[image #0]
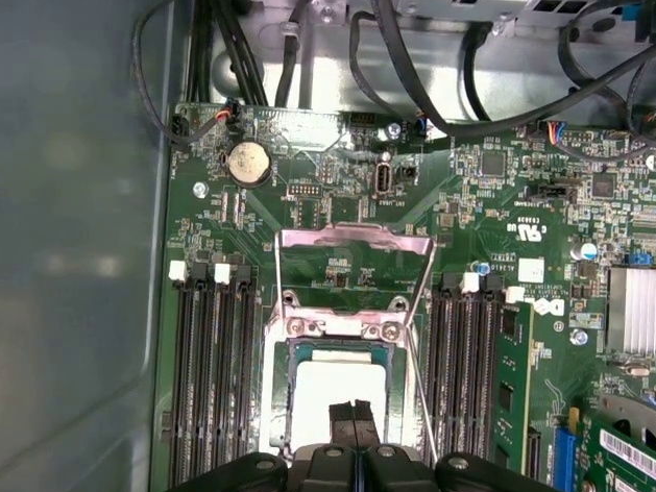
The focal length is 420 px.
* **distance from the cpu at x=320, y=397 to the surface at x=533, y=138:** 0.168 metres.
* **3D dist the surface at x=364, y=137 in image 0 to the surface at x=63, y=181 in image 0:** 0.134 metres.
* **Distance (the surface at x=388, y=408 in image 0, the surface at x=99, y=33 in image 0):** 0.197 metres.
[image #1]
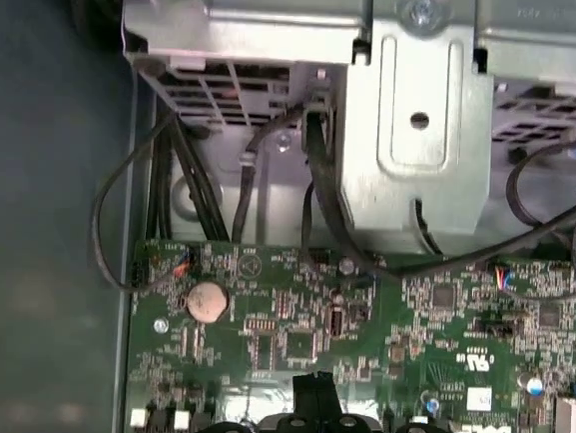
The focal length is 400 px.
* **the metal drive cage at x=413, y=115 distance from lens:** 0.128 metres.
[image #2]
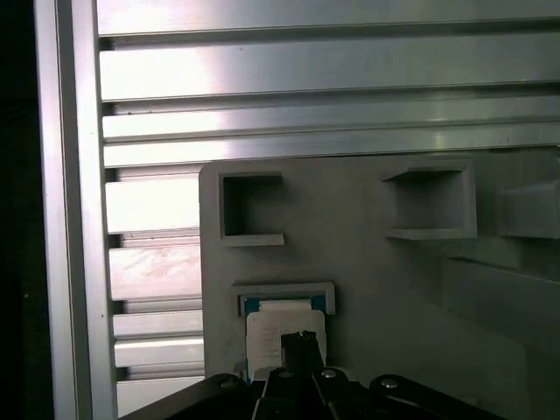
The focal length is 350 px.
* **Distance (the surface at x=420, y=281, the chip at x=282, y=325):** 0.087 metres.
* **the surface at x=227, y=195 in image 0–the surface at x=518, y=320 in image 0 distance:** 0.149 metres.
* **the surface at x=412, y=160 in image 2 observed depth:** 0.210 metres.
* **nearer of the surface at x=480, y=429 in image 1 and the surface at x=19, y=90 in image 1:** The surface at x=19, y=90 in image 1.
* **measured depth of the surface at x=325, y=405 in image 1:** 0.122 metres.
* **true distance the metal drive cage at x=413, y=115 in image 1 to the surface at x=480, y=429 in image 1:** 0.175 metres.
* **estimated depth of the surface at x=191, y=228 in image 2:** 0.209 metres.
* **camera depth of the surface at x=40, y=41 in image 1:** 0.128 metres.
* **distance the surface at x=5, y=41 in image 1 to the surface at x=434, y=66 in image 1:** 0.128 metres.
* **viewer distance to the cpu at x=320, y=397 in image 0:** 0.195 metres.
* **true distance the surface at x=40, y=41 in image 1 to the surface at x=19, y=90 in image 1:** 0.020 metres.
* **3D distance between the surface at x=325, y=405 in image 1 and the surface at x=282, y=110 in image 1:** 0.125 metres.
